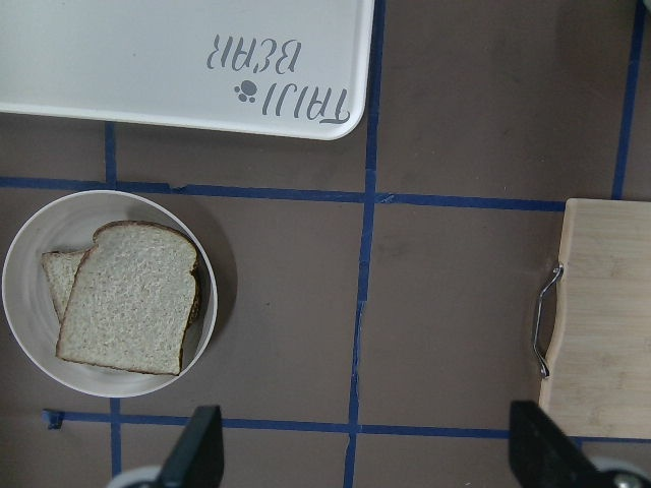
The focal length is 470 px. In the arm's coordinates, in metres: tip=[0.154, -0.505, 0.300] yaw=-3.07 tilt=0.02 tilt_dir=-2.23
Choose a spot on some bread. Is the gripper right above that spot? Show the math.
Bread: at (132, 307)
Spot straight below the gripper: (337, 272)
Error right in the image: about -0.182 m
Error up in the image: about -0.020 m
Image right, in the arm's axes = (cos(yaw), sin(yaw)) = (cos(-3.07), sin(-3.07)) = (-0.997, -0.072)
Image up, in the arm's axes = (-sin(yaw), cos(yaw)) = (0.072, -0.997)
Move = error right * image right + error up * image up = -0.182 * (-0.997, -0.072) + (-0.020) * (0.072, -0.997) = (0.180, 0.033) m
New position = tip + move = (0.154, -0.505) + (0.180, 0.033) = (0.334, -0.472) m
Distance to move = sqrt(0.180^2 + 0.033^2) = 0.183 m
Lined up (within 0.02 m)? 0.183 >= 0.02, so no
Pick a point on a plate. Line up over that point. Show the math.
Plate: at (64, 226)
Spot straight below the gripper: (337, 272)
Error right in the image: about -0.254 m
Error up in the image: about 0.051 m
Image right, in the arm's axes = (cos(yaw), sin(yaw)) = (cos(-3.07), sin(-3.07)) = (-0.997, -0.072)
Image up, in the arm's axes = (-sin(yaw), cos(yaw)) = (0.072, -0.997)
Move = error right * image right + error up * image up = -0.254 * (-0.997, -0.072) + 0.051 * (0.072, -0.997) = (0.257, -0.033) m
New position = tip + move = (0.154, -0.505) + (0.257, -0.033) = (0.411, -0.538) m
Distance to move = sqrt(0.257^2 + (-0.033)^2) = 0.259 m
Lined up already (within 0.02 m)? 0.259 >= 0.02, so no
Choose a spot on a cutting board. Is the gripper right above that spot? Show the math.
Cutting board: at (595, 393)
Spot straight below the gripper: (337, 272)
Error right in the image: about 0.252 m
Error up in the image: about -0.125 m
Image right, in the arm's axes = (cos(yaw), sin(yaw)) = (cos(-3.07), sin(-3.07)) = (-0.997, -0.072)
Image up, in the arm's axes = (-sin(yaw), cos(yaw)) = (0.072, -0.997)
Move = error right * image right + error up * image up = 0.252 * (-0.997, -0.072) + (-0.125) * (0.072, -0.997) = (-0.260, 0.106) m
New position = tip + move = (0.154, -0.505) + (-0.260, 0.106) = (-0.106, -0.399) m
Distance to move = sqrt((-0.260)^2 + 0.106^2) = 0.281 m
Lined up (within 0.02 m)? 0.281 >= 0.02, so no
